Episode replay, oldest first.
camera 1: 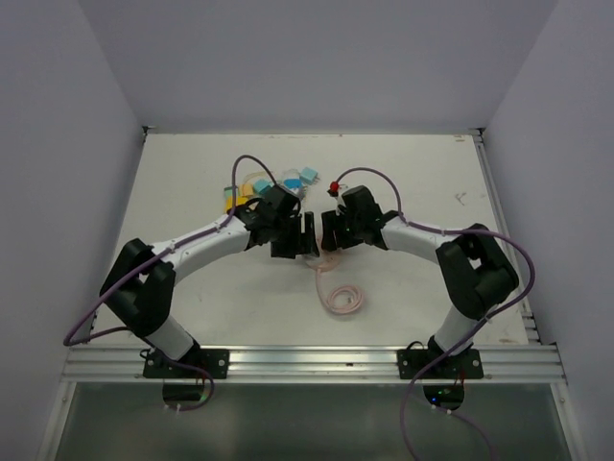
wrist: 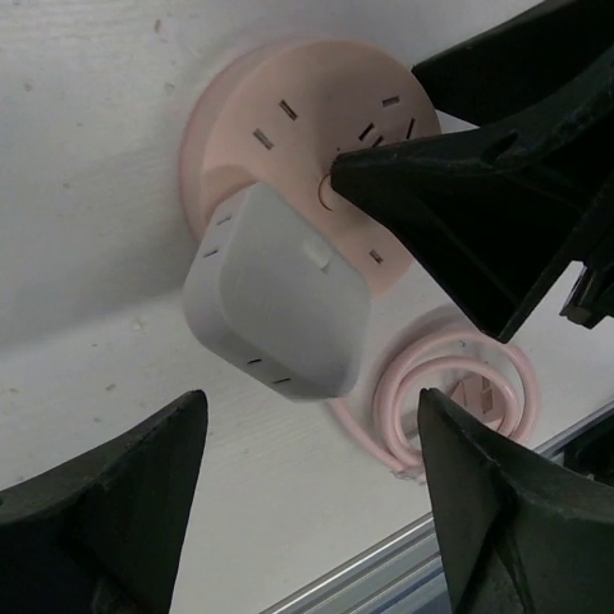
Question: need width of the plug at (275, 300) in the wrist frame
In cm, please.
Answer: Looks like 6.9cm.

